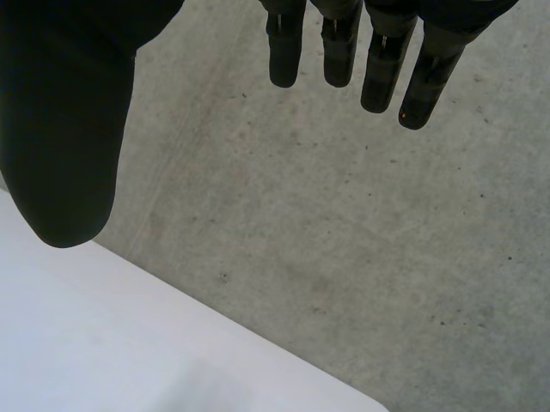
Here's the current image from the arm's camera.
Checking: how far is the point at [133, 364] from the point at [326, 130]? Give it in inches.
20.3 inches.
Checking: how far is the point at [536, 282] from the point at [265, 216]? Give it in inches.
21.3 inches.
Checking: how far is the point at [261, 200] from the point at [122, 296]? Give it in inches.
12.3 inches.
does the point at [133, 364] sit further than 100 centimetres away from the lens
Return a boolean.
False
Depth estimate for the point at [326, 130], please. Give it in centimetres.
66.8 centimetres.
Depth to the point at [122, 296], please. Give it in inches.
23.5 inches.
